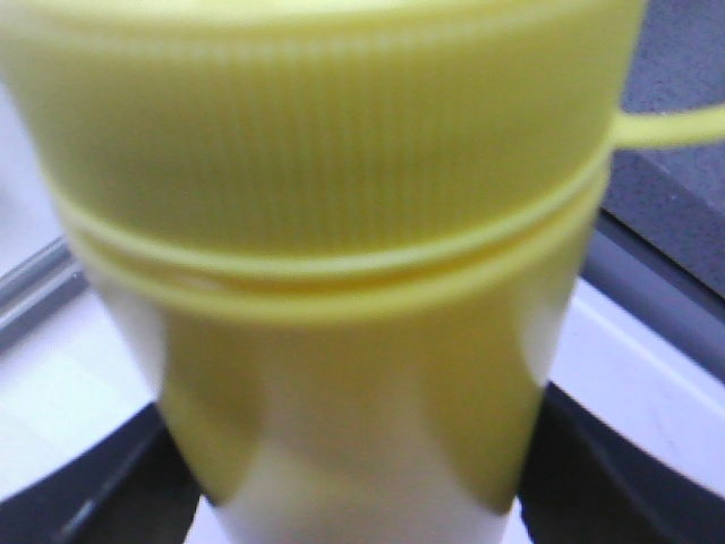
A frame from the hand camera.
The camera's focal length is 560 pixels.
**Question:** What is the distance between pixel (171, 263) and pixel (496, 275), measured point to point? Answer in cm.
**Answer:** 3.8 centimeters

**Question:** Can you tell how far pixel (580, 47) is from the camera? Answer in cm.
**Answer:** 6.6 centimeters

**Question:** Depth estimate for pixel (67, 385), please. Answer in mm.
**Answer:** 231 millimeters

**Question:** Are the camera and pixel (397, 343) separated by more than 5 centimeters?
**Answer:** yes

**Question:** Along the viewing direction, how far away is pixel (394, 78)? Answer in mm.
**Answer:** 50 millimeters

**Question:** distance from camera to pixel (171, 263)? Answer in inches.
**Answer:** 2.4 inches

